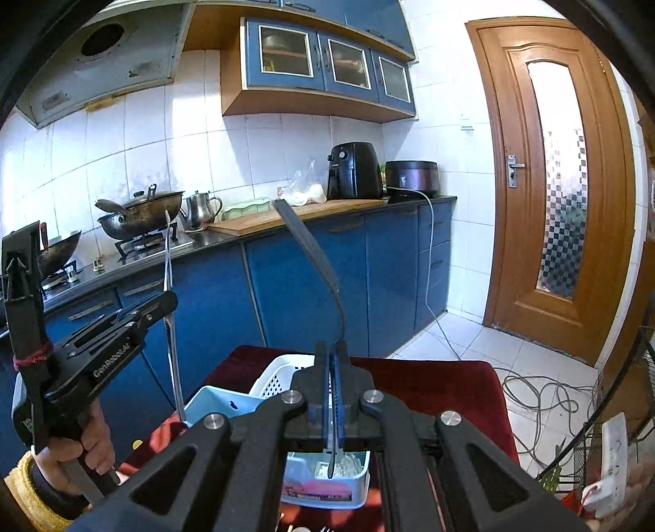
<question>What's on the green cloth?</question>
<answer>The cloth is dark red, not green, and it has plastic baskets on it.</answer>
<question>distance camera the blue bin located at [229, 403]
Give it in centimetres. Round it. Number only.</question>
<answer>25</answer>
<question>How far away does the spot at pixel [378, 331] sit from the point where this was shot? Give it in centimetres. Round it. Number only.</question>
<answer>116</answer>
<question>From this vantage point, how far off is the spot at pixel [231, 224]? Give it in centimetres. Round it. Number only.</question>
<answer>75</answer>
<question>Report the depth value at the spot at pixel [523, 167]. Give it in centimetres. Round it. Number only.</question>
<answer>90</answer>
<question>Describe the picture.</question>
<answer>A wide-angle view of a kitchen with blue cabinets, a stove with pans, a wooden door, and a gripper over plastic baskets on a dark red cloth, with a hand holding another black gripper at the left.</answer>
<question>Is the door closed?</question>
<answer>Yes, the wooden door looks closed.</answer>
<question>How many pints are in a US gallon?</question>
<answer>8 pints</answer>
